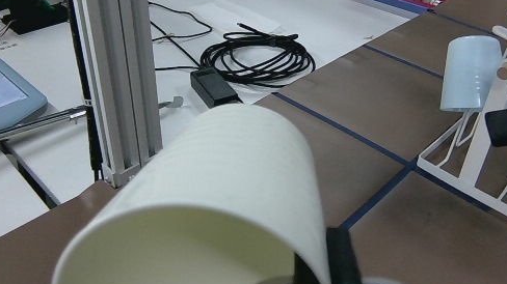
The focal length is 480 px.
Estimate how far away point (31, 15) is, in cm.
103.8
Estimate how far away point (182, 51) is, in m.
0.992
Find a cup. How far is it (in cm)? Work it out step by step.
Position in the image: (474, 56)
Edges: (466, 110), (477, 35)
Size in the image = sqrt((477 - 466)**2 + (110 - 35)**2) = 76 px
Actual size ~ 9.1 cm
Depth = focal length * actual size / size in the image = 480 * 9.1 / 76 = 57.5 cm
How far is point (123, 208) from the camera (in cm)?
12.2
